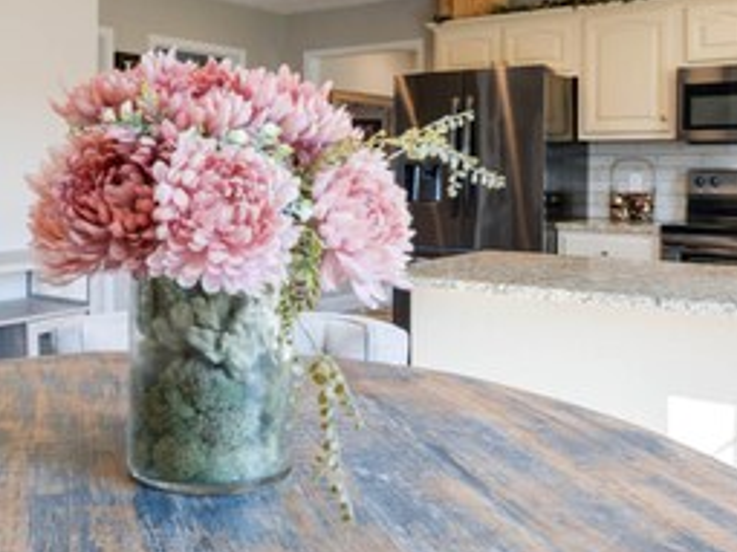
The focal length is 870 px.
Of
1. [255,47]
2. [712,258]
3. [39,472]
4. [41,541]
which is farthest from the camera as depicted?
[255,47]

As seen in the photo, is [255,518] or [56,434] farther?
[56,434]

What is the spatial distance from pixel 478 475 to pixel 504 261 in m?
1.55

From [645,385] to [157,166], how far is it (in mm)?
1637

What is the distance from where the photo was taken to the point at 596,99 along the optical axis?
505 cm

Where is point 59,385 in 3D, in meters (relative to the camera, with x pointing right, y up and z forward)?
(-0.45, -0.16, 1.21)

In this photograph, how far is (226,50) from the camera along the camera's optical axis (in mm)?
5779

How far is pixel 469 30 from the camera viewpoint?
536 centimetres

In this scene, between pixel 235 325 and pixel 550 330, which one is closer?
pixel 235 325

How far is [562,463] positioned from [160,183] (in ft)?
1.78

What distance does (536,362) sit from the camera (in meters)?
2.24

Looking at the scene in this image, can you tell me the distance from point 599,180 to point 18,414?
4.77 m

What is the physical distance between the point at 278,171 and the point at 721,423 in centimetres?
159

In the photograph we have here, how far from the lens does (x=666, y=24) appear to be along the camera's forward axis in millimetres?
4856

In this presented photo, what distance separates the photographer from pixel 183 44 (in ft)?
17.8

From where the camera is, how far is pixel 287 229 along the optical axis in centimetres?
80

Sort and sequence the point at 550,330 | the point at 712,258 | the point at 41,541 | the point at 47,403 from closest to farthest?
the point at 41,541 < the point at 47,403 < the point at 550,330 < the point at 712,258

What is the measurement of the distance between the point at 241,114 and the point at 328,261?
6.5 inches

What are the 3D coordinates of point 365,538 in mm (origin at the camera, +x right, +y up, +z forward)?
(-9, -224, 785)

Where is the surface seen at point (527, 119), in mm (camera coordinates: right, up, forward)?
(794, 836, 4843)

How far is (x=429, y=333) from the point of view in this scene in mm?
2336

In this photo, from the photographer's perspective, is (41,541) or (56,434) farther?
(56,434)

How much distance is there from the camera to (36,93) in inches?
130
